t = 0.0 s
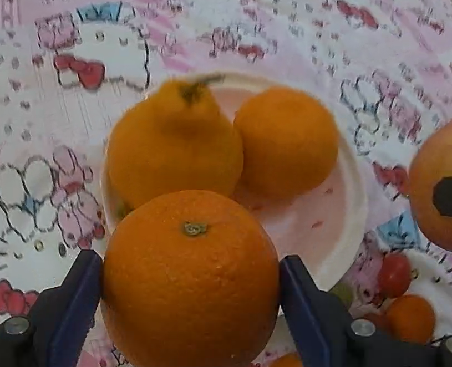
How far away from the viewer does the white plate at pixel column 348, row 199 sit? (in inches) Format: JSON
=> {"answer_in": 10.2}
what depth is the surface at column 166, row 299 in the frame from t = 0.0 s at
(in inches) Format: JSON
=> {"answer_in": 3.6}
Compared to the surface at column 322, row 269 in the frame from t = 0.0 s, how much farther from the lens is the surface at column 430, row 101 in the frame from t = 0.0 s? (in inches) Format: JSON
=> {"answer_in": 4.1}
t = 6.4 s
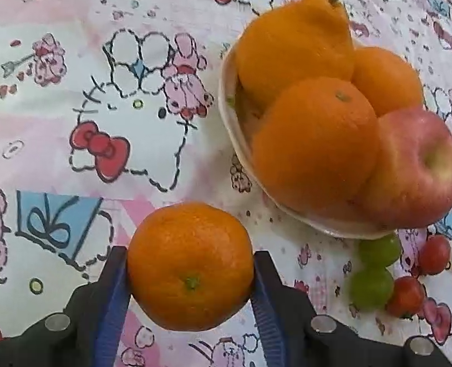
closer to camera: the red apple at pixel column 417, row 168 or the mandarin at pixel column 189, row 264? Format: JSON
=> {"answer": "mandarin"}
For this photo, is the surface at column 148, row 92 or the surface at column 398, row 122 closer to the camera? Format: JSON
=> {"answer": "surface at column 398, row 122"}
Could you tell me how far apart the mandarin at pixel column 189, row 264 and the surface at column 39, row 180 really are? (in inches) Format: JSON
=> {"answer_in": 5.4}
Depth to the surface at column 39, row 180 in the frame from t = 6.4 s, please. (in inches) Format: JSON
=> {"answer_in": 7.3}
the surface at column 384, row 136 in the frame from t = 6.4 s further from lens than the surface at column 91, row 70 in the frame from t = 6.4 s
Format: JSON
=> {"answer": false}
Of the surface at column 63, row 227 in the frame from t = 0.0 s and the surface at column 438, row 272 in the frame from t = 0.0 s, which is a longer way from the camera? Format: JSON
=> {"answer": "surface at column 438, row 272 in the frame from t = 0.0 s"}
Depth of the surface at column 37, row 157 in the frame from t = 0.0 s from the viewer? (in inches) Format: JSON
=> {"answer_in": 9.2}
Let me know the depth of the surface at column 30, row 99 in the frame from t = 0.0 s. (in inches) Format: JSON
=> {"answer_in": 9.9}
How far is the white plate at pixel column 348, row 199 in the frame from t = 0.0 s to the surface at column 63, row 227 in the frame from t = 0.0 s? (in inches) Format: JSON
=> {"answer_in": 8.5}
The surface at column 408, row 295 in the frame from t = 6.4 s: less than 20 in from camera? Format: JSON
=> {"answer": true}
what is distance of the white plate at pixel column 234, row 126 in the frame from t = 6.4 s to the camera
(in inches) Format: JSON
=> {"answer_in": 8.8}
